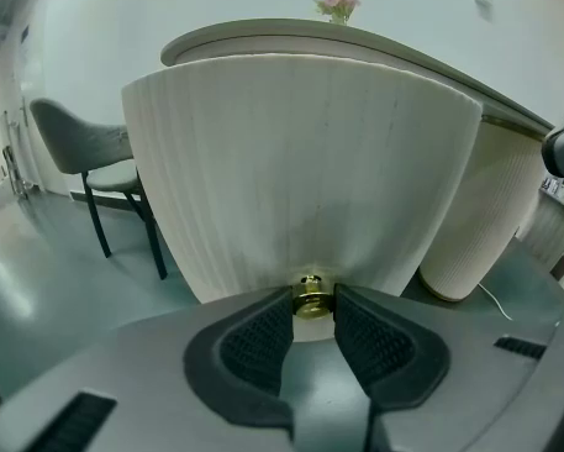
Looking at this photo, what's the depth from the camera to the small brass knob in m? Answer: About 0.102 meters
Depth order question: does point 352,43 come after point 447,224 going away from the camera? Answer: No
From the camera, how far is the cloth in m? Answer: Not in frame
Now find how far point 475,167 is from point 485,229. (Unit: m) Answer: About 0.222 meters
